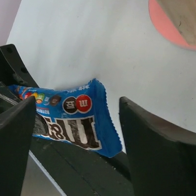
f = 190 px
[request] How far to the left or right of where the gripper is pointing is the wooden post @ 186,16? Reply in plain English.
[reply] For the wooden post @ 186,16: 11.4 cm to the right.
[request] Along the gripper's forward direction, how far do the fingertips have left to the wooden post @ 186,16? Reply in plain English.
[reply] That'd be 9.4 cm.
